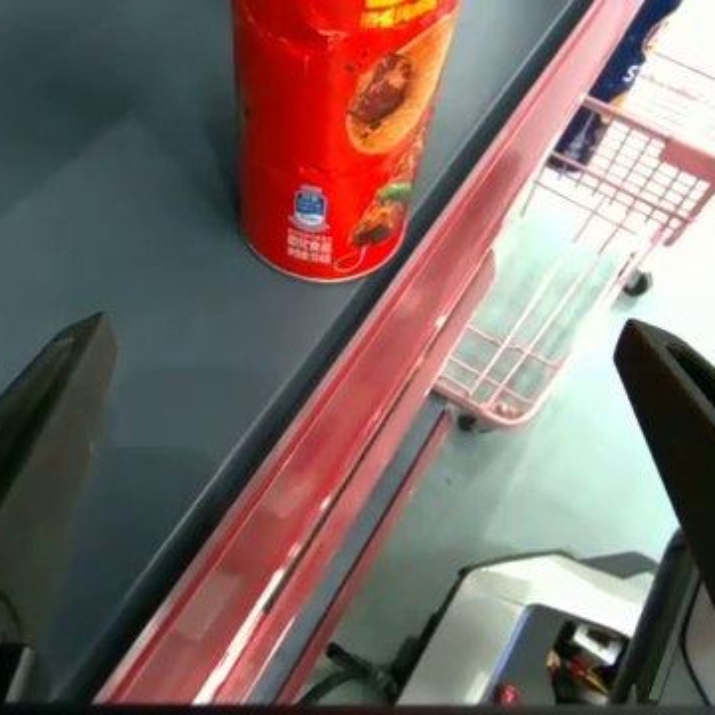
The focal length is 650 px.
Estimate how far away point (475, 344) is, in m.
1.292
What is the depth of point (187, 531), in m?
0.199
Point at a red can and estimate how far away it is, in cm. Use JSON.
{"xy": [336, 58], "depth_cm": 17.4}
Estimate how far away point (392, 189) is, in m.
0.219
